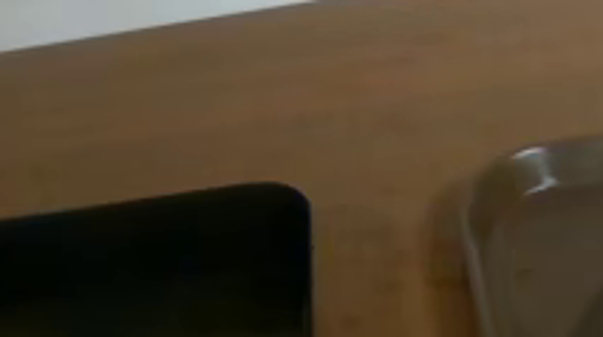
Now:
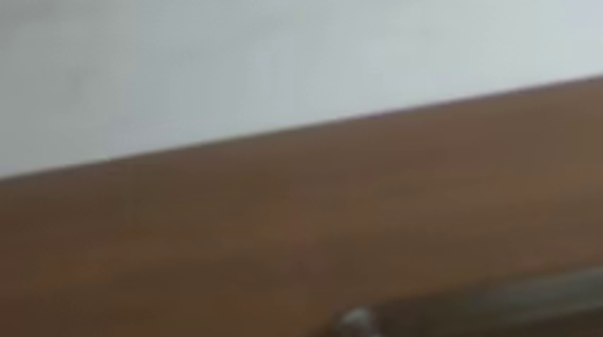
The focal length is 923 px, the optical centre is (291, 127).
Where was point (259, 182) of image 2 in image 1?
[415, 30]
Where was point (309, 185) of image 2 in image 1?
[471, 32]
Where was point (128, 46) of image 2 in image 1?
out of view
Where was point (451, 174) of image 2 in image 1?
out of view
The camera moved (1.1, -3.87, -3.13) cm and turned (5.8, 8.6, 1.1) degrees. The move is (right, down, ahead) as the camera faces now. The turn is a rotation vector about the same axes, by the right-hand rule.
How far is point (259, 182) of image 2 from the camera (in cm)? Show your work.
Match in image 1: (415, 30)
Lens distortion: small
With the camera's turn undone = (415, 30) rotated by (-5.8, -8.6, -1.1) degrees = (274, 123)
Shift in y = 123 - 182 = -59 px
Pixels from centre = 123 - 127 = -4 px
Depth = (focal length * move down - pixels from centre * move ahead) / shift = (923 * (-3.87) - (-4) * (-3.13)) / (-59) = (-3572.01 - 12.52) / (-59) = -3584.53 / (-59) = 60.8 cm
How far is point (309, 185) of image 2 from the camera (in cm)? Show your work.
Match in image 1: (471, 32)
Lens distortion: small
With the camera's turn undone = (471, 32) rotated by (-5.8, -8.6, -1.1) degrees = (329, 125)
Shift in y = 125 - 185 = -60 px
Pixels from centre = 125 - 127 = -2 px
Depth = (focal length * move down - pixels from centre * move ahead) / shift = (923 * (-3.87) - (-2) * (-3.13)) / (-60) = (-3572.01 - 6.26) / (-60) = -3578.27 / (-60) = 59.6 cm
